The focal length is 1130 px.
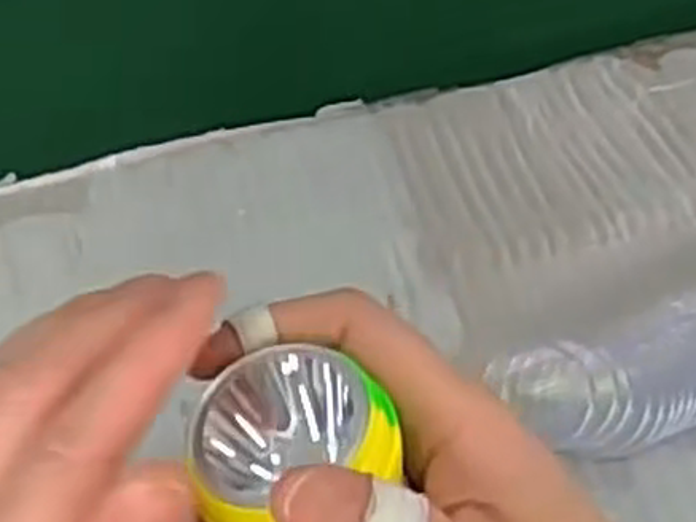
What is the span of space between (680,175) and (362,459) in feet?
0.865

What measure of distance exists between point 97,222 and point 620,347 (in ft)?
0.710

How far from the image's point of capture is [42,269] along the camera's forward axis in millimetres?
460

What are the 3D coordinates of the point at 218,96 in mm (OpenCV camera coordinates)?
(-99, -128, 890)

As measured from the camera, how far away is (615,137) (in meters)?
0.481

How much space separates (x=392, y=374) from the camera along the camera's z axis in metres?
0.288

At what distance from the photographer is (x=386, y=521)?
0.248m

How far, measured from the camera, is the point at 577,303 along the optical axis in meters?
0.443

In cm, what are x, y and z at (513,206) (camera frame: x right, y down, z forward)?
(6.9, -2.3, 46.5)

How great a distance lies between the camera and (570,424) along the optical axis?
0.429m

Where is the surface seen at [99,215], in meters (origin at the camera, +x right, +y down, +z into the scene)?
(-0.101, -0.019, 0.472)

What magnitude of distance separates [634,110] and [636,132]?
11 mm

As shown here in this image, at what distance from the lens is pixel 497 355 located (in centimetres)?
43.9

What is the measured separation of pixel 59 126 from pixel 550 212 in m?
0.521

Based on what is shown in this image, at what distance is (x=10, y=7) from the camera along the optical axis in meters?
0.832

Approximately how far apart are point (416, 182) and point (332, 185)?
1.39 inches

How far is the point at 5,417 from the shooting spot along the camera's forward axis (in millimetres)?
252
